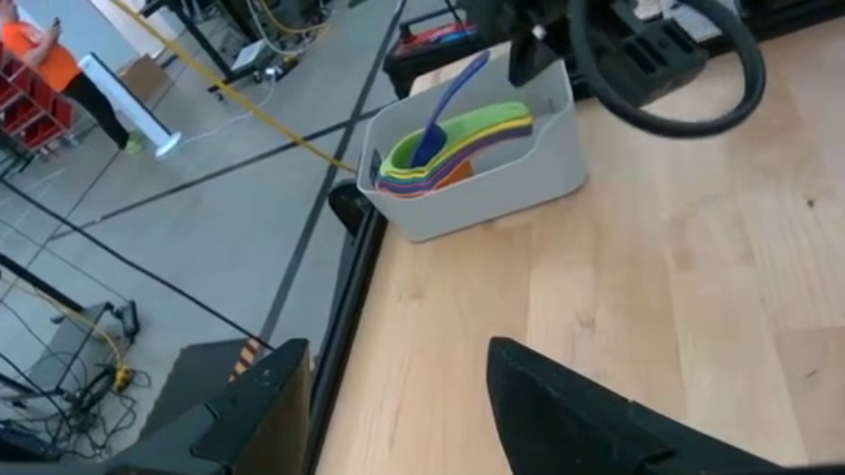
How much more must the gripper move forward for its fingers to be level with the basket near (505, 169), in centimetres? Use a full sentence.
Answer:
The remaining forward travel before the fingers are even with the basket near (505, 169) is 32.5 centimetres.
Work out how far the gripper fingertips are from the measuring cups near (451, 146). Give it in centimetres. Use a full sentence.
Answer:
Measured from the fingertips, the measuring cups near (451, 146) is 37.2 centimetres away.
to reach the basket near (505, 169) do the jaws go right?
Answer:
yes
